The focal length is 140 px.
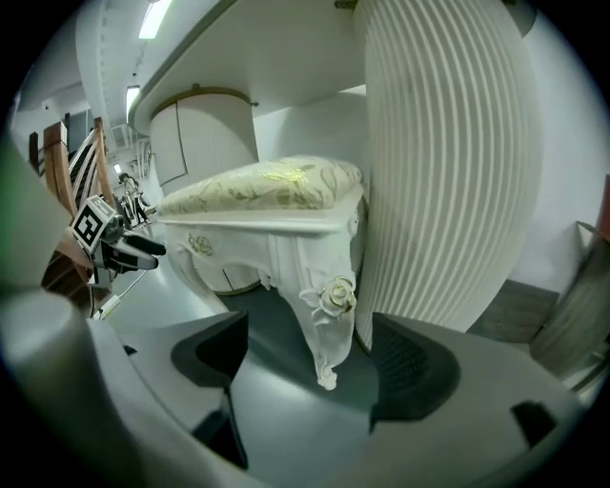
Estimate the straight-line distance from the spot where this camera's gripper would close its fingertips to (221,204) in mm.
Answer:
109

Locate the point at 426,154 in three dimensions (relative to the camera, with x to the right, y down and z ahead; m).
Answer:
(0.126, -0.093, 0.110)

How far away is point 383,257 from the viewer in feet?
0.709

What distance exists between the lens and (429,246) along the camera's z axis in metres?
0.143

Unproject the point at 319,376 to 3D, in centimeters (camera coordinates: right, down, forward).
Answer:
(3.1, 30.4, 25.6)

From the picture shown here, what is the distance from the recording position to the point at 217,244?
5.52 inches

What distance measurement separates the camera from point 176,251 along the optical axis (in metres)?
0.234

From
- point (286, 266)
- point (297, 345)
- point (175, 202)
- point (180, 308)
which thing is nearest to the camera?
point (286, 266)

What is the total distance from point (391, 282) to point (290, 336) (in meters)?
0.353

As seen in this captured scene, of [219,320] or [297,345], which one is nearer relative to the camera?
[219,320]

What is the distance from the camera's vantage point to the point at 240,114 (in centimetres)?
37.1

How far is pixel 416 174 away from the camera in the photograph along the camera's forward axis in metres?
0.130

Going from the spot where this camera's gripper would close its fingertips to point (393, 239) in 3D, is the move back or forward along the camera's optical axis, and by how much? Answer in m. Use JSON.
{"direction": "forward", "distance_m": 0.082}

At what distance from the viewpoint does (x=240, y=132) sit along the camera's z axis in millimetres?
391

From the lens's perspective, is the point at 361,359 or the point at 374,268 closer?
the point at 374,268

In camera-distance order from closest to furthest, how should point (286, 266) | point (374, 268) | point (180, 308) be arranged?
point (286, 266) → point (374, 268) → point (180, 308)

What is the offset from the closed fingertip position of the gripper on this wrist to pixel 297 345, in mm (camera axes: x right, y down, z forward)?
(-18, 253, 270)

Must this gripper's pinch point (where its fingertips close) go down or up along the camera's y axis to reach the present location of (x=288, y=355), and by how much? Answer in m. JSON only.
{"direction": "down", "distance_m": 0.272}

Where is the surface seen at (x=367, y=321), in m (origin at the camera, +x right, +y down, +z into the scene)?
(0.143, 0.184, 0.298)

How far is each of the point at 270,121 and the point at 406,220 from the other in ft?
2.722

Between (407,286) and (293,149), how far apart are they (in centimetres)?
73.1

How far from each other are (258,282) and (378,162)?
588 millimetres

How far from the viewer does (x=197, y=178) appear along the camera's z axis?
350 millimetres

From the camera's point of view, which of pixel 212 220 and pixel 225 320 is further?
pixel 212 220

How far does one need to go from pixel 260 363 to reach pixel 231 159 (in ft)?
2.057

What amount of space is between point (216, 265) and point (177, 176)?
1.283ft

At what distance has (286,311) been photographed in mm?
489
